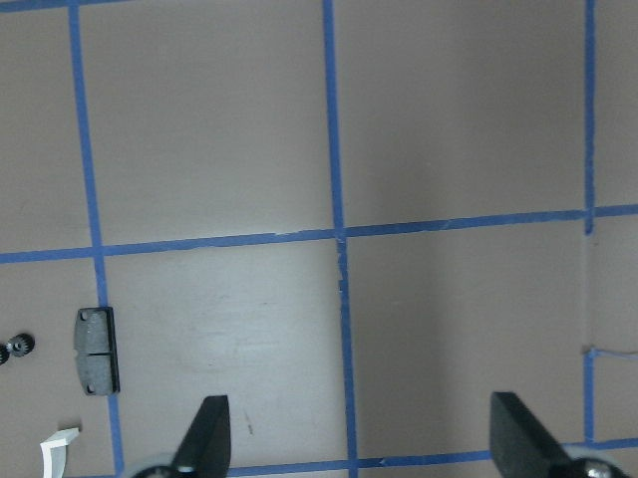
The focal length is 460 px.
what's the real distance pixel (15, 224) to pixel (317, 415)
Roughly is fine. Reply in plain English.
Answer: The straight-line distance between pixel (15, 224) and pixel (317, 415) is 0.35 metres.
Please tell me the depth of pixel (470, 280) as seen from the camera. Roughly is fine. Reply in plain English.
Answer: As far as I can tell, pixel (470, 280) is 0.45 metres from the camera.
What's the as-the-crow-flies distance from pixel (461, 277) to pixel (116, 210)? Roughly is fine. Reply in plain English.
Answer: Pixel (461, 277) and pixel (116, 210) sit about 0.34 metres from each other.
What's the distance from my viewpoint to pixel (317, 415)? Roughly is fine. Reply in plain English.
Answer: In camera coordinates, pixel (317, 415) has a depth of 0.47 metres.
